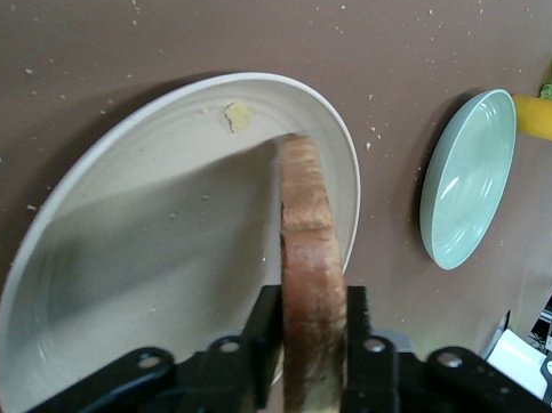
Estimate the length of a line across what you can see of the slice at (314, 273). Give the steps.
Actual size: about 2.0 cm
Edge pixels: (281, 274), (341, 273)
Size in the image = sqrt((341 - 281)^2 + (274 - 273)^2) = 60 px
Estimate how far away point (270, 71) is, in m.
0.243
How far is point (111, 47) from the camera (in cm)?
17.6
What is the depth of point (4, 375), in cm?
15.8
